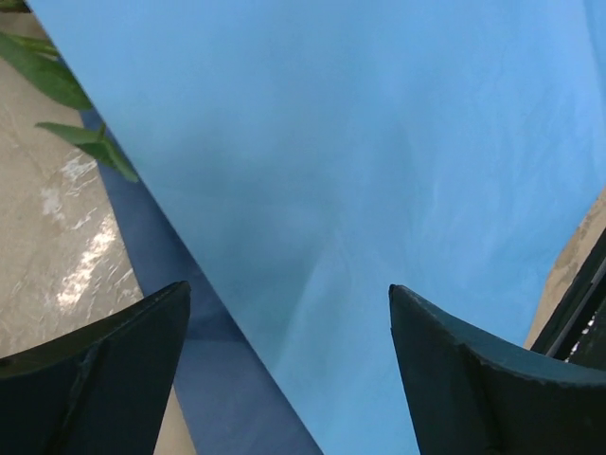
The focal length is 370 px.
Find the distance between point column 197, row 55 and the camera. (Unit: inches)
About 6.0 in.

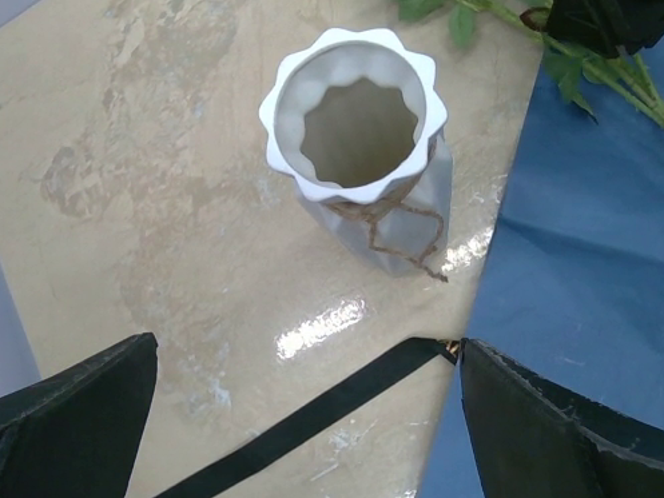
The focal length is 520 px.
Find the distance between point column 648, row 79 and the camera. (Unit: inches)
About 15.4 in.

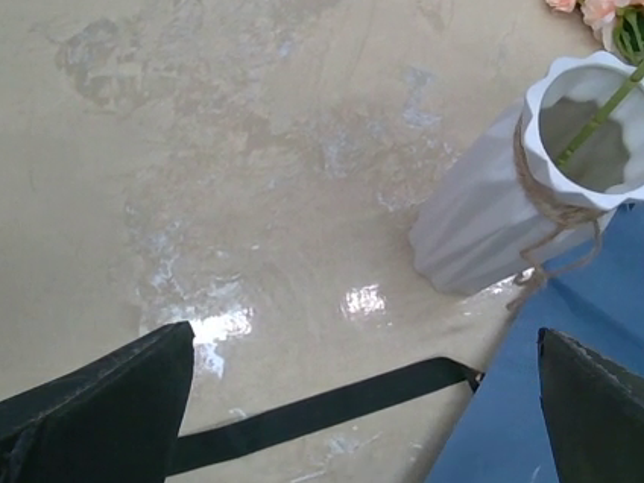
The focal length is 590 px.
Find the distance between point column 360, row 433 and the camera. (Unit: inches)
About 17.0 in.

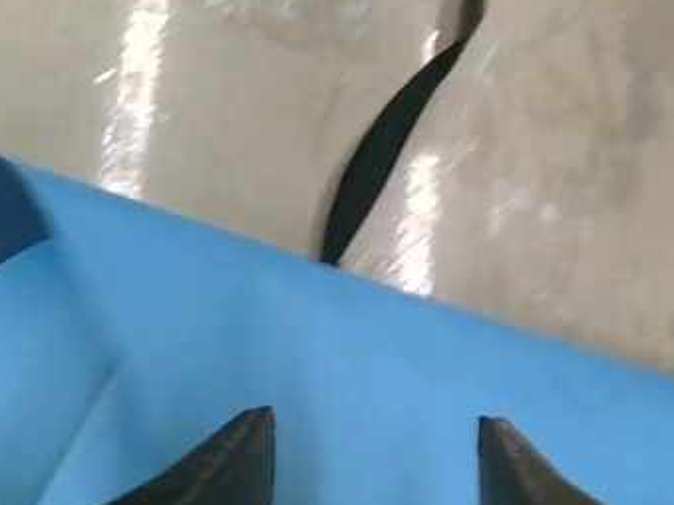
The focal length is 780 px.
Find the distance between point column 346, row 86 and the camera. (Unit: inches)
About 13.5 in.

